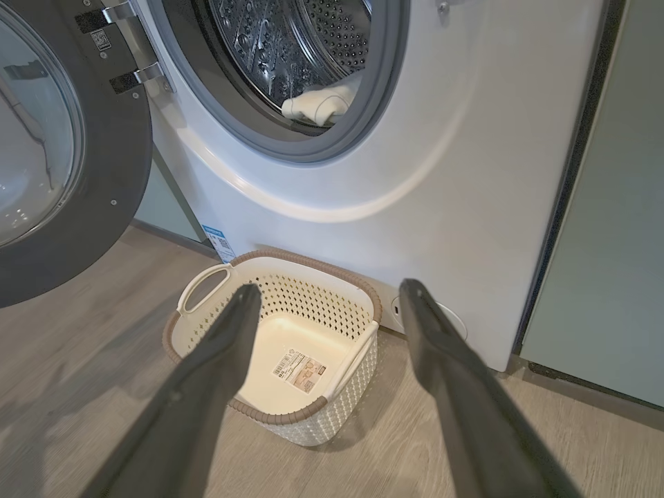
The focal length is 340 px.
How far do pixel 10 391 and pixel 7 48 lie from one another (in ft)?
2.156

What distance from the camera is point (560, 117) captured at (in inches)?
8.61

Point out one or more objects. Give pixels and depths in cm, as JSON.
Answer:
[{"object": "metal hinge", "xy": [149, 73], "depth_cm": 42.2}, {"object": "basket", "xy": [303, 421], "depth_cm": 34.5}]

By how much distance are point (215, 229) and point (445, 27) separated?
0.528 m

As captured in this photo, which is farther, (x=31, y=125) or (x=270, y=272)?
(x=270, y=272)

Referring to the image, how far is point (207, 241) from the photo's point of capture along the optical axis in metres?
0.750

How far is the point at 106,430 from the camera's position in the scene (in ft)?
1.714

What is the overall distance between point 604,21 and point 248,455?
554 mm

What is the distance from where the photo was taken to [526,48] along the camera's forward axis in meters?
0.204

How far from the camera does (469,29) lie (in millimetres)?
225

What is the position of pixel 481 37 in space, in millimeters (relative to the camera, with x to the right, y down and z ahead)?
(98, -140, 217)

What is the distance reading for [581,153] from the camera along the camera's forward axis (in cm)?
23.2

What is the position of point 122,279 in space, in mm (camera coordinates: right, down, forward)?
(-530, 77, 834)

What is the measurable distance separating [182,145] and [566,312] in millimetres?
531

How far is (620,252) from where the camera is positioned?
0.835ft

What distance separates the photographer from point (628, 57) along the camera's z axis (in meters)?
0.181

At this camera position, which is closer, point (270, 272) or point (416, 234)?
point (416, 234)

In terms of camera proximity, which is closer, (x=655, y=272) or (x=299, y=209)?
(x=655, y=272)
